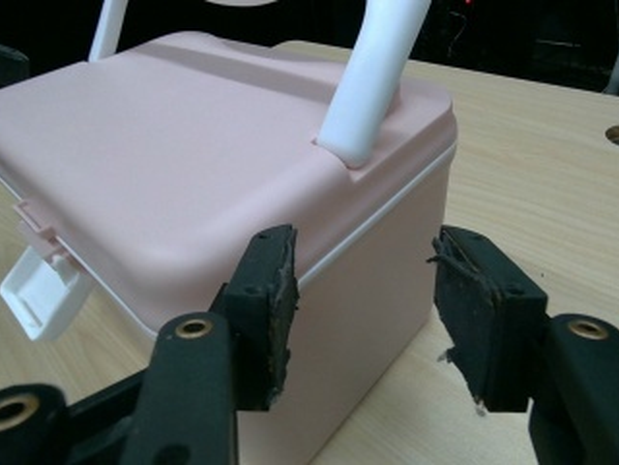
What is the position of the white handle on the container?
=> The handle is raised above the lid.
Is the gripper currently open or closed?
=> The gripper is open, with a clear gap between its two fingers.
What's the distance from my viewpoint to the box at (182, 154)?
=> About 0.155 m.
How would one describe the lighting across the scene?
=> The tabletop is moderately lit, whereas the background is very dark.
